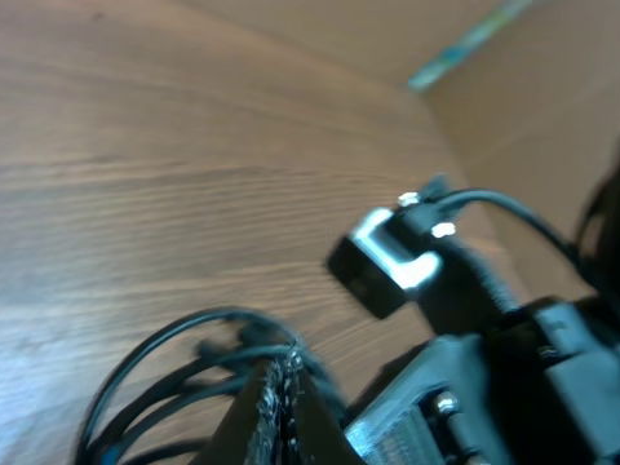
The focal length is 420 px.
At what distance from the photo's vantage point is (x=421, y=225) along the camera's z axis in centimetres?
18.0

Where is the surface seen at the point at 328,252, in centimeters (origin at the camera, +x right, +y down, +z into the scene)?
(2.1, 2.4, 49.6)

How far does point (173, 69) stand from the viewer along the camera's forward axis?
46.7cm

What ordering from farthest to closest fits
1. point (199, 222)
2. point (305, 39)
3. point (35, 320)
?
1. point (305, 39)
2. point (199, 222)
3. point (35, 320)

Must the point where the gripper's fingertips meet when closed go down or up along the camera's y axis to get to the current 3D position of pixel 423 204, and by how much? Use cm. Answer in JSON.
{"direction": "up", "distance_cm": 4.6}

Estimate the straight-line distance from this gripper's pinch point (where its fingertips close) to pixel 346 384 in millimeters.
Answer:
347

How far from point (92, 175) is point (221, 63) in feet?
0.872

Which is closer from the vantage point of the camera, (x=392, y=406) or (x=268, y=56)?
(x=392, y=406)

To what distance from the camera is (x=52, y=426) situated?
0.794 feet

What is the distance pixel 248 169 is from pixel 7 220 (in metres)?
0.248

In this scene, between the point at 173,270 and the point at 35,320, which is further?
the point at 173,270

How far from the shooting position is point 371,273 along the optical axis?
186 mm

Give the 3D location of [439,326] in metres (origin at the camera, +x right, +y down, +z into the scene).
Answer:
(0.057, 0.041, 0.187)

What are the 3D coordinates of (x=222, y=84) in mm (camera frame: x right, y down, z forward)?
(-108, -183, 514)

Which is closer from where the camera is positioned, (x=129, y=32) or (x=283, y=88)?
(x=129, y=32)

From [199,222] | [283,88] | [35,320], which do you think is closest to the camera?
[35,320]

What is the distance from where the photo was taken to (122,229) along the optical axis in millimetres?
333

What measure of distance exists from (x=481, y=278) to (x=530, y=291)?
77.9cm

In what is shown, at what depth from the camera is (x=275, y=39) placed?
2.151 ft

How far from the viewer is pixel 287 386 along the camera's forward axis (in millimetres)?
79

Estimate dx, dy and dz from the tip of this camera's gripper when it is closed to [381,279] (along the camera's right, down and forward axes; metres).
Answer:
(0.037, -0.013, 0.089)

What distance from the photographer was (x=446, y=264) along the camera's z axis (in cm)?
18.0

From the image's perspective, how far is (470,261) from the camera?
179 mm

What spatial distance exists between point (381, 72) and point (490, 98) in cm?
23.5

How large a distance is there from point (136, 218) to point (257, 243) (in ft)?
0.412

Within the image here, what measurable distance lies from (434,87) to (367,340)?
2.348ft

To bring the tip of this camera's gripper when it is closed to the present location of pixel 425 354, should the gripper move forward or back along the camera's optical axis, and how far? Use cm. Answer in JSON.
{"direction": "forward", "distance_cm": 5.5}
